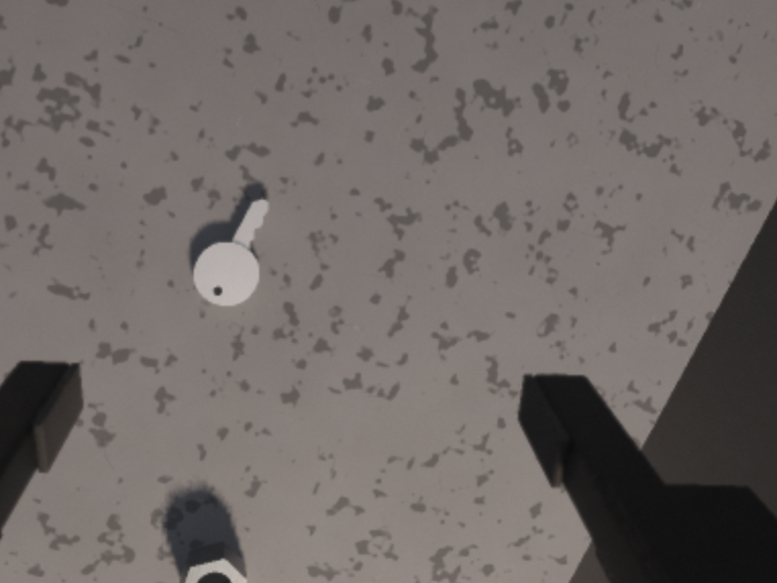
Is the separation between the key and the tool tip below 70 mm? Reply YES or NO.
NO
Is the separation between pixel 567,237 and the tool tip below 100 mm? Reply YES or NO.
NO
